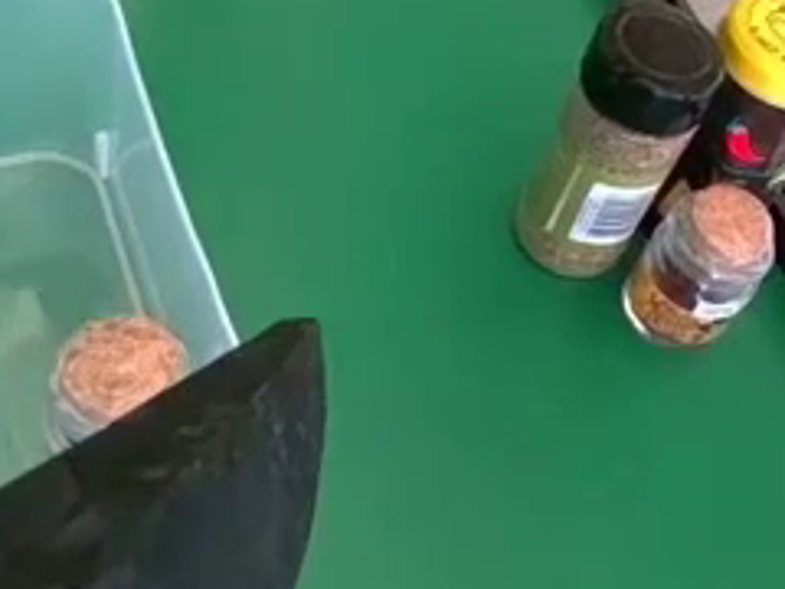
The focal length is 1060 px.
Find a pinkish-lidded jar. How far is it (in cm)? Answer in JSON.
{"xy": [116, 371], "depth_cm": 28.0}
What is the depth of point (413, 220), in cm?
41.3
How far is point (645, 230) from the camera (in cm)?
42.3
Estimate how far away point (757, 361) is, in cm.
41.2
